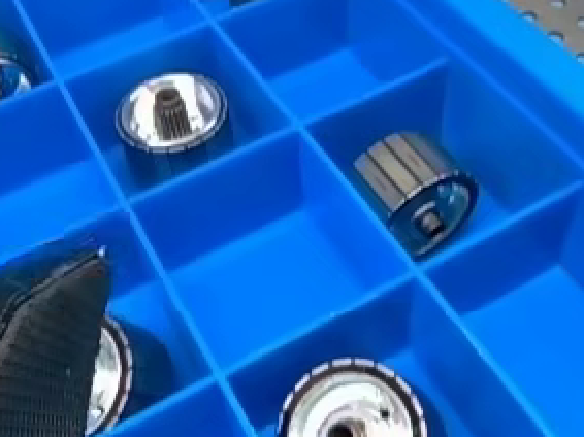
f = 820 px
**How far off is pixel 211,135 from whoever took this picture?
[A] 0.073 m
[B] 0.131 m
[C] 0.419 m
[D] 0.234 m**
D

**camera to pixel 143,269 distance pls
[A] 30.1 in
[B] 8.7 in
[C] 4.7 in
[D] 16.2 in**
B

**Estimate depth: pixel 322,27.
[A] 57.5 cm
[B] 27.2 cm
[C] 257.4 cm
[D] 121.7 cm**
B

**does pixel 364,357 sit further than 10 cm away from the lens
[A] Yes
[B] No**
A

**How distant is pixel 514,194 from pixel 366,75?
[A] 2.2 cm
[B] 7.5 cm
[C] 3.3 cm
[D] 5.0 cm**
B

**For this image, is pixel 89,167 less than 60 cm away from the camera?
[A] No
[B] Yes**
B

